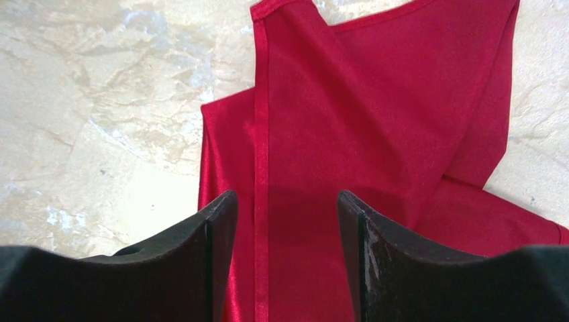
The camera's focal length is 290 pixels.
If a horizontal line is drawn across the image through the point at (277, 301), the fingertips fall above it.
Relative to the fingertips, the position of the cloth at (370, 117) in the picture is higher.
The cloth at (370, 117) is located 6.5 cm from the end effector's fingertips.
